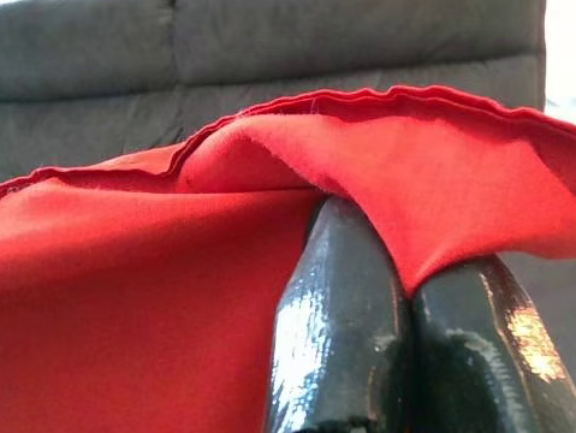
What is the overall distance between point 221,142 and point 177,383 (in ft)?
0.170

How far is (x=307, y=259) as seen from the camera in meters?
0.064

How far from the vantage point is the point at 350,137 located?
0.248 ft

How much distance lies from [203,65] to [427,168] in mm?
902

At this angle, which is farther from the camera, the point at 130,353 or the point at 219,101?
the point at 219,101

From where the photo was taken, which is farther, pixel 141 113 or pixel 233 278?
pixel 141 113

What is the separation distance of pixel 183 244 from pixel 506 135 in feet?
0.197

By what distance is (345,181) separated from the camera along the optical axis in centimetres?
6.8

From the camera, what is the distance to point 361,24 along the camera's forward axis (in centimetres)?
80.4

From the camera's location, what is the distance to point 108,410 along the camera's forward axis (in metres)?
0.109

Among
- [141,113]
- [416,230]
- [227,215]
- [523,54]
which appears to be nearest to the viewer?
[416,230]

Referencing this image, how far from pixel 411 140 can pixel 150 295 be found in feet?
0.199

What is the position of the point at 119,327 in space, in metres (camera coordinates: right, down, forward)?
(-0.035, 0.023, 0.104)

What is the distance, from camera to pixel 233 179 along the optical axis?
0.302ft

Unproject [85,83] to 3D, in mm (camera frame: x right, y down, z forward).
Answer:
(-402, -266, 981)

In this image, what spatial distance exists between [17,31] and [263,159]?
110.1 cm

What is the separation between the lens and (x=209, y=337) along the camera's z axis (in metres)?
0.101

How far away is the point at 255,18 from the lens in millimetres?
844

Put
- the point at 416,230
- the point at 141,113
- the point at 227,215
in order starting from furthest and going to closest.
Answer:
the point at 141,113 > the point at 227,215 > the point at 416,230

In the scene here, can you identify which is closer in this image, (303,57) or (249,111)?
(249,111)

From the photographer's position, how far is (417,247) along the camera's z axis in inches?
2.36

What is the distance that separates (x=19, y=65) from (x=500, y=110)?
3.698 feet

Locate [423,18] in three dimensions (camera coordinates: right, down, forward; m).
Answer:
(0.224, -0.326, 0.781)
